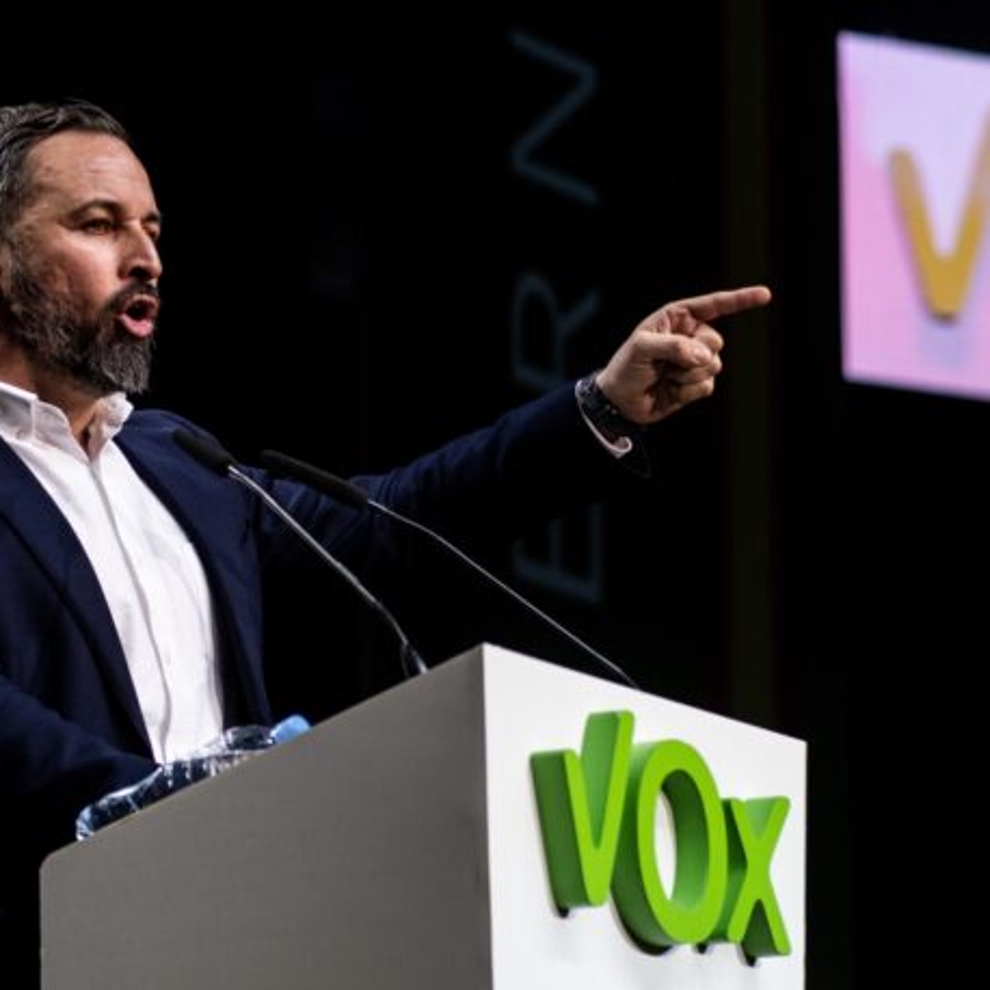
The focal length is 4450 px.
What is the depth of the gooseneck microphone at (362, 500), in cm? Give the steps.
Edge pixels: (261, 454), (634, 680)
Real size across the line of sight ≈ 40.2 cm
Apparent size = √((634 - 261)² + (680 - 454)²) = 436 px
Distance = focal length × real size / apparent size = 4450 × 40.2 / 436 = 410.3 cm
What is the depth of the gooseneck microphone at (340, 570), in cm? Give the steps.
Edge pixels: (182, 427), (425, 672)
Real size across the line of sight ≈ 33.3 cm
Apparent size = √((425 - 182)² + (672 - 427)²) = 345 px
Distance = focal length × real size / apparent size = 4450 × 33.3 / 345 = 429.5 cm
